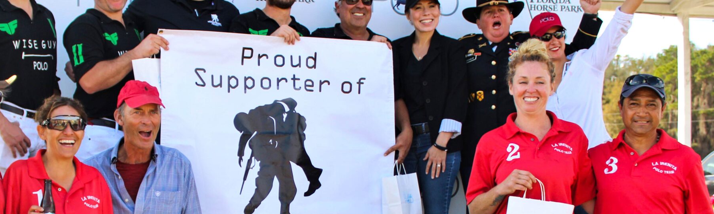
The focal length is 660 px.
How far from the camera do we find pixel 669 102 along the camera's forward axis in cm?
3400

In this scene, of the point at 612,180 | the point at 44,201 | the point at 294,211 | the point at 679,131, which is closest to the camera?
the point at 44,201

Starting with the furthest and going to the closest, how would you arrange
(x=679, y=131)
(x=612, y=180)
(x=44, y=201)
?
(x=679, y=131) → (x=612, y=180) → (x=44, y=201)

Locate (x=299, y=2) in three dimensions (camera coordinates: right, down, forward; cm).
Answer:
(-46, -82, 519)

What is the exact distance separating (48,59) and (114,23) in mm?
446

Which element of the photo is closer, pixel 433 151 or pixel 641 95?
pixel 641 95

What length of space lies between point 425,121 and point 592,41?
1.26 metres

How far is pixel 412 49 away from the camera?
4.60 m

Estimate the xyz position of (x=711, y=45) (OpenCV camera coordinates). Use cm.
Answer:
(1666, -290, 3268)

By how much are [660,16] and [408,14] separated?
730cm

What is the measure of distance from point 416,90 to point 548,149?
143cm

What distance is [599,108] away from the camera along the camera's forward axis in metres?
4.53

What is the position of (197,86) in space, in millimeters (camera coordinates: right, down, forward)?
(-990, -124, 4038)

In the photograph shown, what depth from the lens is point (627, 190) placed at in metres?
3.23

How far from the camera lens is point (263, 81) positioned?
4.21 m

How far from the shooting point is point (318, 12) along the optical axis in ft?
17.2

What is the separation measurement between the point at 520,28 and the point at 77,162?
12.7ft

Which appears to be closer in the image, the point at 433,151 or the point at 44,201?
the point at 44,201

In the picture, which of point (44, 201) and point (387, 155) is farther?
point (387, 155)

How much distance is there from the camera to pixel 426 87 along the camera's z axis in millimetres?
4444

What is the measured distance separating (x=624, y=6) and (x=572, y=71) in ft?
1.75

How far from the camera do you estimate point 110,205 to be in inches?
119

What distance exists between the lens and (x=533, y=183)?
3088mm
